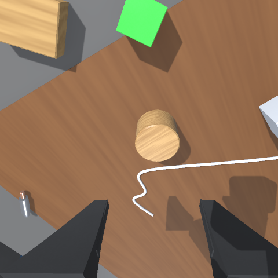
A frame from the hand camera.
**Question:** the cube at (141, 19) further from lens than the spot at (197, 47)
a: Yes
b: No
**Answer:** b

**Question:** Please estimate how far the cube at (141, 19) lies from the cylinder at (157, 136).
a: 50 mm
b: 83 mm
**Answer:** b

**Question:** Depth to the cylinder at (157, 136), please.
a: 345 mm
b: 168 mm
**Answer:** b

**Question:** What's the extra depth of the plug at (24, 204) beyond the spot at (3, 70)?
a: 161 mm
b: 344 mm
c: 75 mm
d: 734 mm
**Answer:** c

**Question:** What's the camera's distance to the spot at (210, 179)?
a: 231 mm
b: 650 mm
c: 388 mm
**Answer:** a

**Question:** closer one? the spot at (211, 160) / the spot at (138, 149)
a: the spot at (211, 160)
b: the spot at (138, 149)
**Answer:** b

**Question:** What's the straight distance from the spot at (138, 149) over to the plug at (24, 204)?
a: 170 mm
b: 356 mm
**Answer:** a

**Question:** Based on this photo, what's the distance between the spot at (3, 70) and the spot at (210, 179)?
a: 225 mm
b: 136 mm
c: 82 mm
d: 49 mm
**Answer:** a

